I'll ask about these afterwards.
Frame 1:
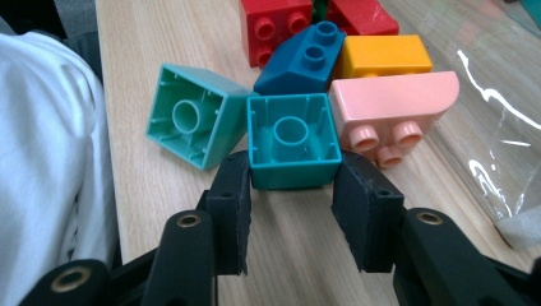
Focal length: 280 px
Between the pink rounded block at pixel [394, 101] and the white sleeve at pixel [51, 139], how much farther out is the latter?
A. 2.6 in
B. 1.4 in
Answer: A. 2.6 in
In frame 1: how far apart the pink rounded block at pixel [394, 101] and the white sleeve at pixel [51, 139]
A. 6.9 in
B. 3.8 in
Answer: A. 6.9 in
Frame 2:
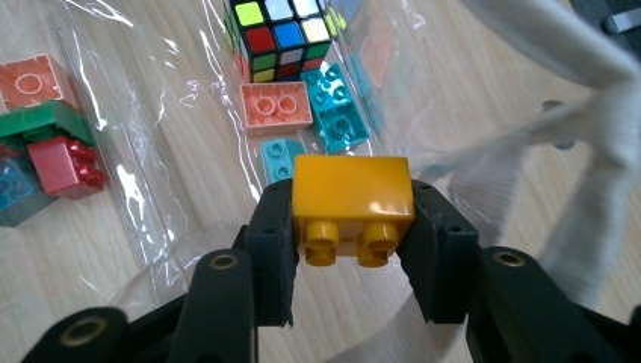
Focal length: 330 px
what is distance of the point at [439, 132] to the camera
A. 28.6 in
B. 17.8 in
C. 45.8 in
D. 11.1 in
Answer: D. 11.1 in
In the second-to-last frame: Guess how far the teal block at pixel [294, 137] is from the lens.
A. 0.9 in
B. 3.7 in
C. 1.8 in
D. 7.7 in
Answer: B. 3.7 in
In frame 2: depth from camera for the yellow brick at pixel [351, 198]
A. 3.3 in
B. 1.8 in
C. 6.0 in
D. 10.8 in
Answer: A. 3.3 in
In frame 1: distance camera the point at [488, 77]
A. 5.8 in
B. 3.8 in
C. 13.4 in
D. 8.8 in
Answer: A. 5.8 in
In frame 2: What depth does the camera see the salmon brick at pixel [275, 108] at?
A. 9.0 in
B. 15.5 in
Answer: A. 9.0 in
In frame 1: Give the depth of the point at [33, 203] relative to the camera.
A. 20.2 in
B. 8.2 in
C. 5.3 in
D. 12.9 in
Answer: C. 5.3 in
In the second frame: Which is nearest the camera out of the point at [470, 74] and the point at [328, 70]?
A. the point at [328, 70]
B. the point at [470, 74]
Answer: A. the point at [328, 70]
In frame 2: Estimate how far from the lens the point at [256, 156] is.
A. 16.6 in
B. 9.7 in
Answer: B. 9.7 in
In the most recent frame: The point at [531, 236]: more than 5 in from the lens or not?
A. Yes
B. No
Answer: A. Yes
